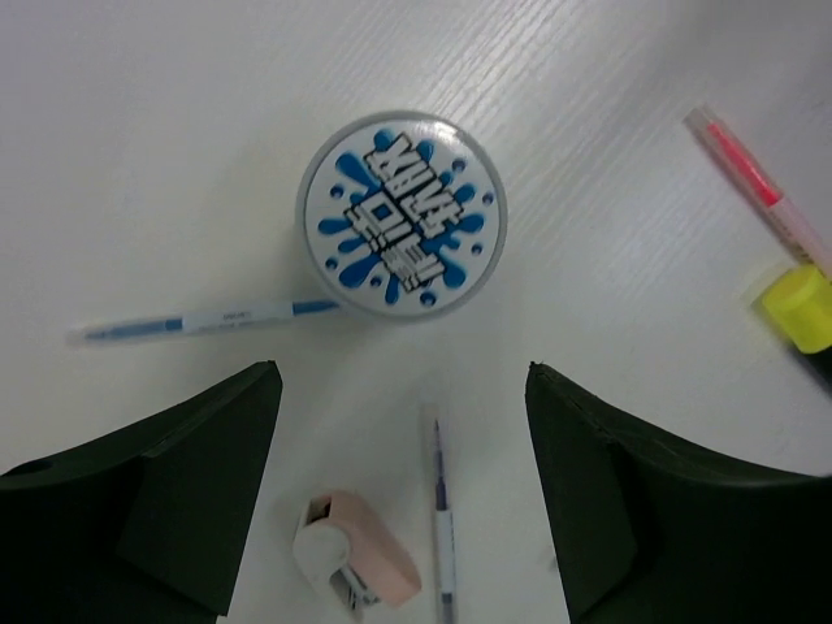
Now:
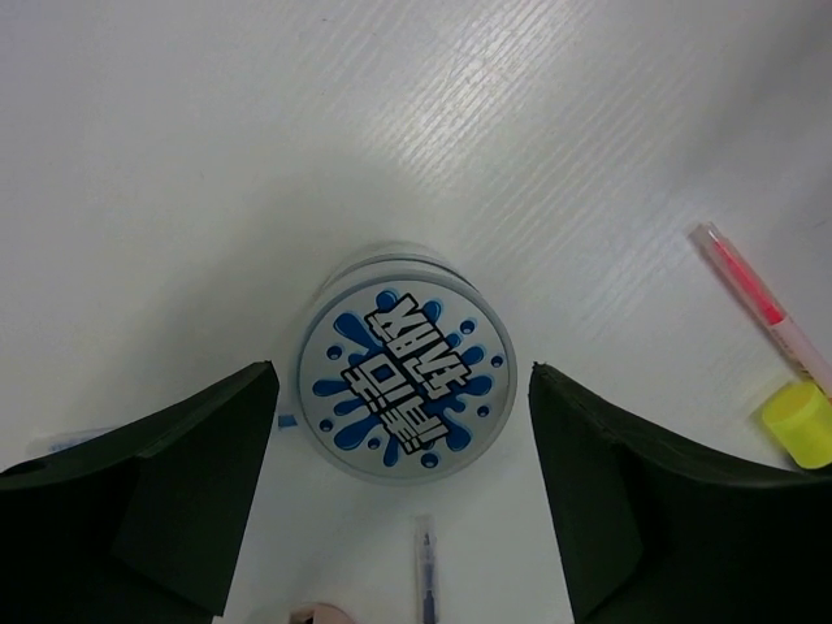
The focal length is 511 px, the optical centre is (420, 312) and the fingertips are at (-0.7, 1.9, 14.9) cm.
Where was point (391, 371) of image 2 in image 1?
[389, 210]
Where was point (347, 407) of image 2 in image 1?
[350, 246]
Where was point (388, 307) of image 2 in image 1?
[384, 147]
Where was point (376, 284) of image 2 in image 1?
[372, 124]
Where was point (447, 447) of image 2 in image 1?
[444, 285]
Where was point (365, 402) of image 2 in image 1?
[367, 240]
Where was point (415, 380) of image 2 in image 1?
[412, 218]
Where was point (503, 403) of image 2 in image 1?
[495, 242]
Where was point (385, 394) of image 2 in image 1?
[384, 233]
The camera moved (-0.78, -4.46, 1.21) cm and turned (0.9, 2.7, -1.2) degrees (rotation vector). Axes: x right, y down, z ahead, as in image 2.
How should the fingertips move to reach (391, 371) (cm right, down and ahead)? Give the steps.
Match in image 1: (389, 210)
Lens distortion: small
Without the rotation = (389, 210) rotated by (-0.9, -2.7, 1.2) degrees = (367, 217)
Shift in y = 217 - 371 = -154 px
Pixels from centre = 217 - 312 = -95 px
Depth = (focal length * move down - pixels from centre * move ahead) / shift = (511 * (-4.46) - (-95) * 1.21) / (-154) = (-2279.06 - (-114.95)) / (-154) = -2164.11 / (-154) = 14.1 cm
Right of the camera = (x - centre x) * depth / focal length = (391 - 420) * 14.1 / 511 = -0.8 cm
Down from the camera = (y - centre y) * depth / focal length = (371 - 312) * 14.1 / 511 = 1.6 cm
From the fingertips = (right, down, depth) - fingertips = (-0.8, 1.6, 14.1) - (-0.7, 1.9, 14.9) = (-0.1, -0.3, -0.8) cm
Between the fingers? yes
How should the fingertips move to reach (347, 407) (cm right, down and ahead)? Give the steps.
Match in image 1: (350, 246)
Lens distortion: small
Without the rotation = (350, 246) rotated by (-0.9, -2.7, 1.2) degrees = (327, 252)
Shift in y = 252 - 407 = -155 px
Pixels from centre = 252 - 312 = -60 px
Depth = (focal length * move down - pixels from centre * move ahead) / shift = (511 * (-4.46) - (-60) * 1.21) / (-155) = (-2279.06 - (-72.6)) / (-155) = -2206.46 / (-155) = 14.2 cm
Right of the camera = (x - centre x) * depth / focal length = (347 - 420) * 14.2 / 511 = -2.0 cm
Down from the camera = (y - centre y) * depth / focal length = (407 - 312) * 14.2 / 511 = 2.6 cm
From the fingertips = (right, down, depth) - fingertips = (-2.0, 2.6, 14.2) - (-0.7, 1.9, 14.9) = (-1.3, 0.7, -0.7) cm
Between the fingers? yes
